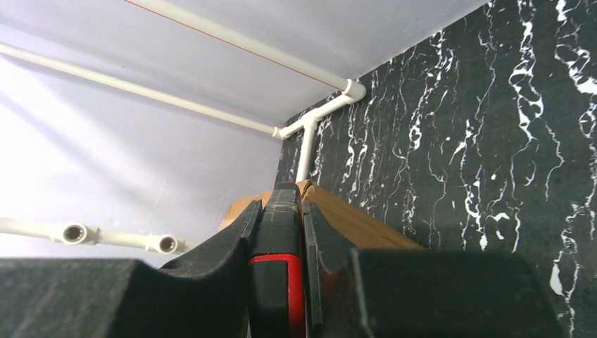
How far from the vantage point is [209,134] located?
0.946 meters

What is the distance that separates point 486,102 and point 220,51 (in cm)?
56.8

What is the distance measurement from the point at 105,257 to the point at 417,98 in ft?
2.764

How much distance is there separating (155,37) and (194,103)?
19.3 cm

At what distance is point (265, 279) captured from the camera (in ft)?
0.288

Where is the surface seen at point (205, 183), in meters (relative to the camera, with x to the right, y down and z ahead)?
(-0.284, 0.034, 0.931)

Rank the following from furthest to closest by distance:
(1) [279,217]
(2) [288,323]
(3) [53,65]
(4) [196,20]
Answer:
(3) [53,65] → (4) [196,20] → (1) [279,217] → (2) [288,323]

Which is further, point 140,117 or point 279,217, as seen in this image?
point 140,117

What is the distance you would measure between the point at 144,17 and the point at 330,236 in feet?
2.425

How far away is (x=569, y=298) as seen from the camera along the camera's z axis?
0.268 m

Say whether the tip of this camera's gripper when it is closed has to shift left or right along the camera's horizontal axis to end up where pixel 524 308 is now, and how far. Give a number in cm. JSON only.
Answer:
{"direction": "right", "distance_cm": 3.0}

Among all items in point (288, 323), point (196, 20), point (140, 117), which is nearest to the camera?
point (288, 323)

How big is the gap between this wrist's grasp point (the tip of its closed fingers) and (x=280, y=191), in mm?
12

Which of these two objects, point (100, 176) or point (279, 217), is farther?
point (100, 176)

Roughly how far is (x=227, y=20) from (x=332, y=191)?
0.406m

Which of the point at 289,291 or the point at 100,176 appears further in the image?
the point at 100,176

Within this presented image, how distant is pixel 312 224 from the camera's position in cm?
11.0

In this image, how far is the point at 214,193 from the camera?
94.0cm

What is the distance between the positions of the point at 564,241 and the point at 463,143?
0.162 meters

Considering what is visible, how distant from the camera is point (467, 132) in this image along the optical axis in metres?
0.402

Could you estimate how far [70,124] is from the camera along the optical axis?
0.789 metres

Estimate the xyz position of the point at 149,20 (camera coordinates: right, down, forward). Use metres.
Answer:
(-0.324, -0.330, 0.656)

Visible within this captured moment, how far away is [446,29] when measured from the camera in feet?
1.579

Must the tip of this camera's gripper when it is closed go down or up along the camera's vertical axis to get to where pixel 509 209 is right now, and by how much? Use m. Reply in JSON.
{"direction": "down", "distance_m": 0.023}

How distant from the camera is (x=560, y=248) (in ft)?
0.928

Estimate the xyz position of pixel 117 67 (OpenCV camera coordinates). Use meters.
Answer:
(-0.500, -0.289, 0.834)

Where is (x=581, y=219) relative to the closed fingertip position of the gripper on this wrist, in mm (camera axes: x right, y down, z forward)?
(265, 25, 125)
